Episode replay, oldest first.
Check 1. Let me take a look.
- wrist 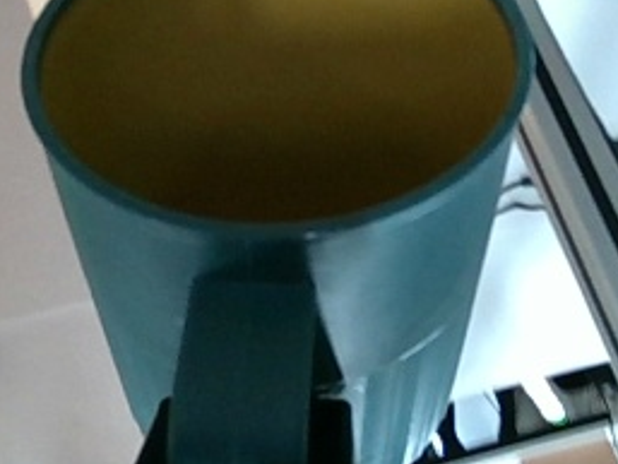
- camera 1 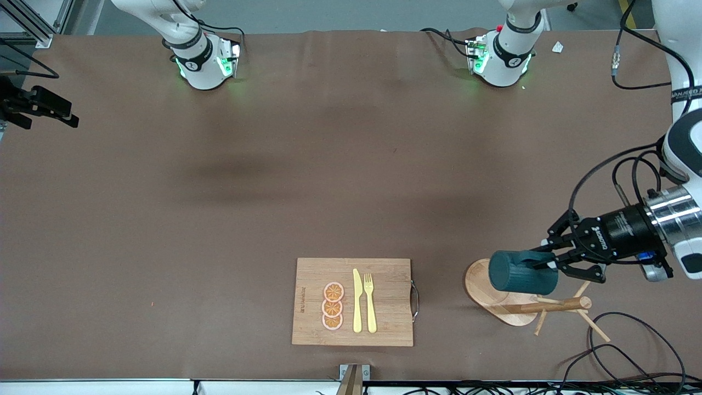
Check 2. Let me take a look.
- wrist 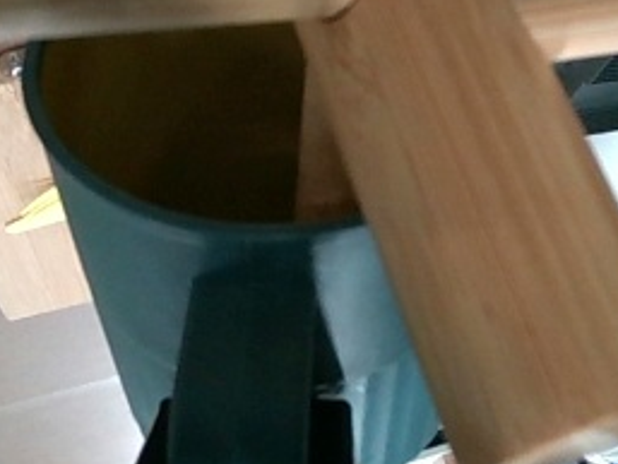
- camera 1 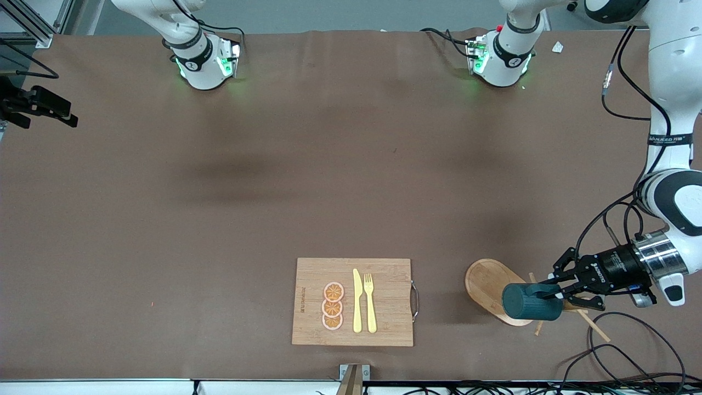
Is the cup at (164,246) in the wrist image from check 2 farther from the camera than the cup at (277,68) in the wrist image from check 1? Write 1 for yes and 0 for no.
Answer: 0
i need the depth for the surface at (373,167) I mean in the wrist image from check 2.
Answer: 9.6 cm
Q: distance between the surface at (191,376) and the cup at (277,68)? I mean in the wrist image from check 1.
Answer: 8.9 cm
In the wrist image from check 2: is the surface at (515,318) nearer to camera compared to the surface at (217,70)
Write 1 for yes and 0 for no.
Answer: 1
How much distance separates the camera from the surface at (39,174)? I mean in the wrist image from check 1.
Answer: 77.7 cm
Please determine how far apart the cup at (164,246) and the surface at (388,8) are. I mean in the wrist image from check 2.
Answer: 5.2 cm
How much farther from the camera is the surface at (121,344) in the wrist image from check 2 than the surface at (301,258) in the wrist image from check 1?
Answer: 3.4 cm
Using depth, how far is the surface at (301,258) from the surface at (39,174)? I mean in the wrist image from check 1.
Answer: 68.6 cm
